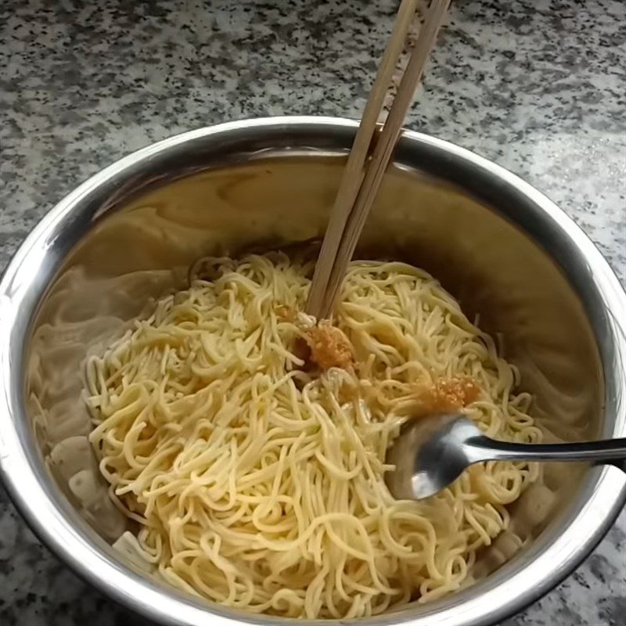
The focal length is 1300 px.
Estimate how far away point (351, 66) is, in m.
0.67
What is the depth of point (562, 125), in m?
0.65
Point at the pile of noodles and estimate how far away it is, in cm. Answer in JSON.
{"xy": [300, 440], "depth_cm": 52.0}
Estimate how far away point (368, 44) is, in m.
0.68
